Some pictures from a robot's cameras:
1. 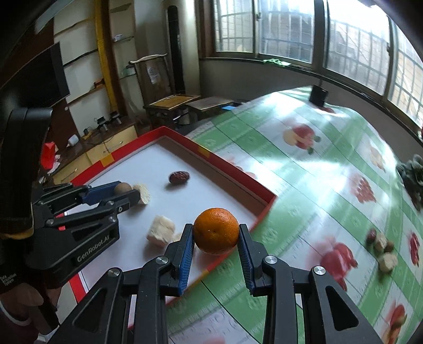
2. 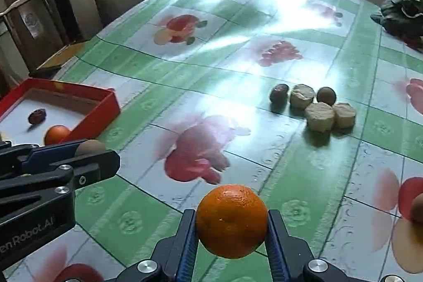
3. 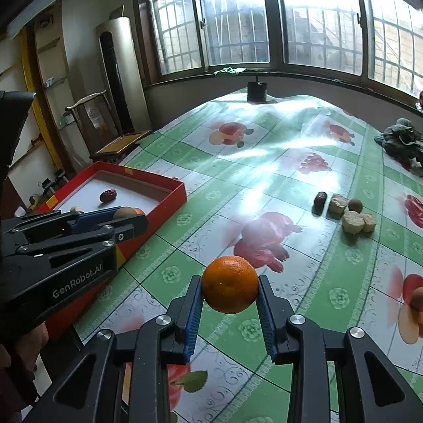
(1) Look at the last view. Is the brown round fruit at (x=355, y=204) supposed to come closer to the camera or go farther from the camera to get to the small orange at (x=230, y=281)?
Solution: closer
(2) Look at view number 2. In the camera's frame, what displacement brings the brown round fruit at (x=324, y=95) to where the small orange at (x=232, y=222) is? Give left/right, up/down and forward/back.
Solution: 9.7 centimetres to the left; 8.7 centimetres down; 13.9 centimetres back
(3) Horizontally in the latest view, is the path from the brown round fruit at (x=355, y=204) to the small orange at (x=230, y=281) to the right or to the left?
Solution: left
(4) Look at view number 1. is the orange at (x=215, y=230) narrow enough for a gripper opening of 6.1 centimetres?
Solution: yes
